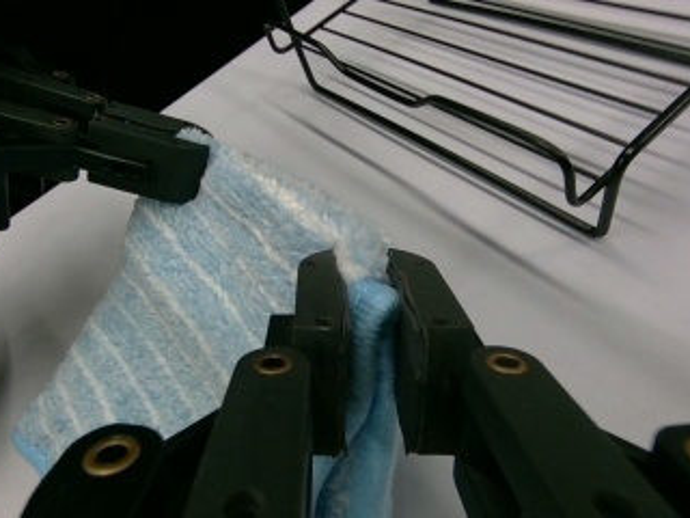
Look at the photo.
From this vantage point, how far off is pixel 44,432 in metres?
=> Pixel 44,432 sits about 0.167 m away.
Range to pixel 443,359 in metres?
=> Maybe 0.078 m.
Which of these two is further from the camera: pixel 460,154, pixel 445,380?
=> Probably pixel 460,154.
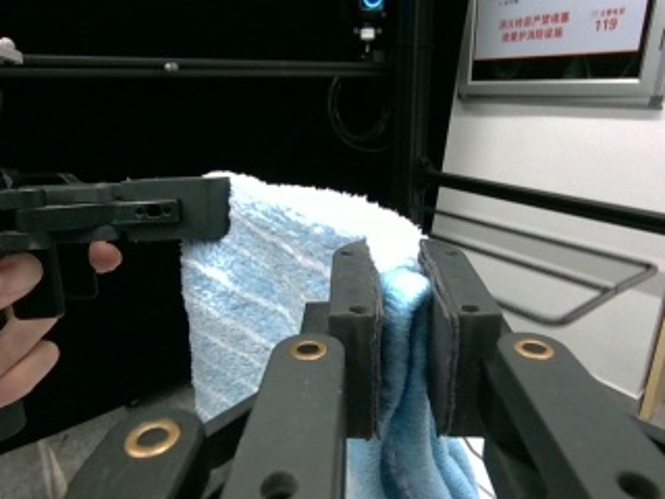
From this vantage point, how far off is pixel 304,242 in metres?
=> Pixel 304,242 sits about 0.150 m away.
Range to pixel 1,132 in metres?
=> Maybe 0.945 m.
Which of these two is further from the camera: pixel 333,129, pixel 237,113?
=> Probably pixel 333,129.
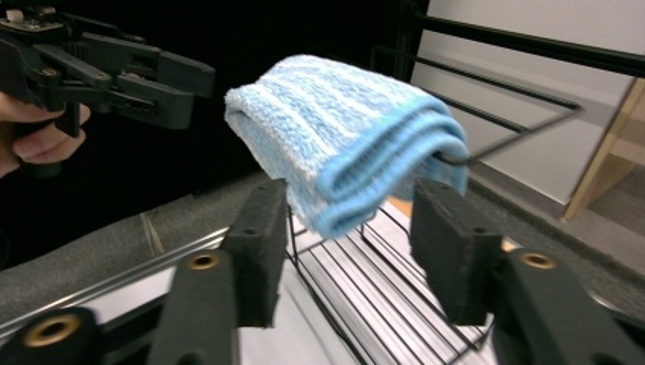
From this vantage point, how far off is pixel 604,272 in metres?
=> Pixel 604,272 sits about 1.122 m away.
Range to pixel 294,279 in metres?
=> Maybe 0.421 m.
Which of these two is further from the camera: pixel 187,186, pixel 209,52?
=> Probably pixel 187,186.
